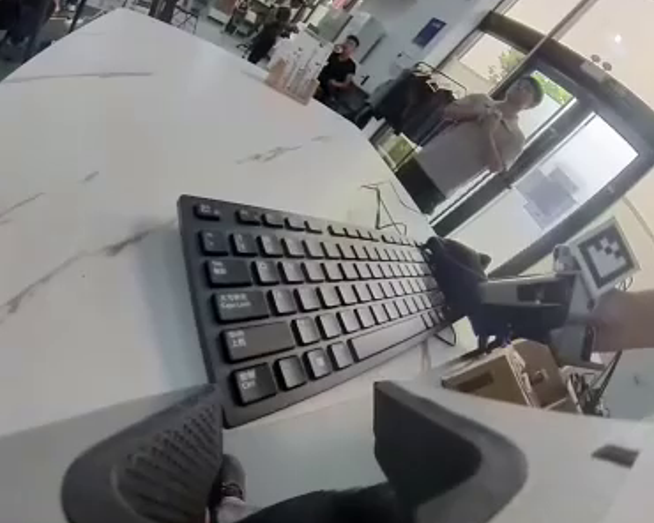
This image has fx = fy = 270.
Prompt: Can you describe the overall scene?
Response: A black keyboard is tilted over a white table in a bright indoor room, with the dark jaws of a gripper in the foreground and another gripper at the keyboard's far end. A person stands near a glass door, and another person in dark clothes is further back. Dark clothes hang on a rack near the door.

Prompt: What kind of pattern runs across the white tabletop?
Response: Grey, marble-like veins

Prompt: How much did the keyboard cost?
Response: The photo doesn't show the keyboard's price, so I can't tell.

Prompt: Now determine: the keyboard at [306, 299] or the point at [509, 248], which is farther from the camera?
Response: the point at [509, 248]

